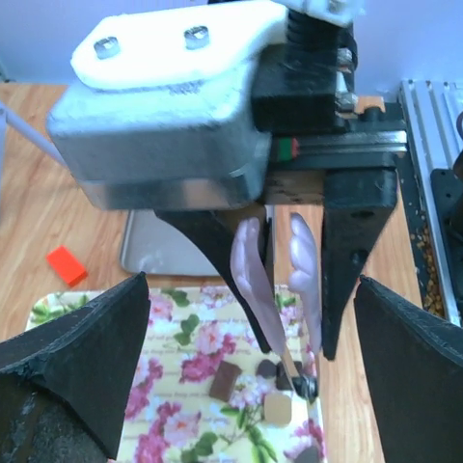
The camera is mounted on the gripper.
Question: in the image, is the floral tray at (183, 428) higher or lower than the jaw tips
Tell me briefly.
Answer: The floral tray at (183, 428) is lower in the image.

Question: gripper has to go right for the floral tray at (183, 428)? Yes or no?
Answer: No.

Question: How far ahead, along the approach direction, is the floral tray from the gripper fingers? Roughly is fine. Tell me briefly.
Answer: 2 centimetres along the approach axis.

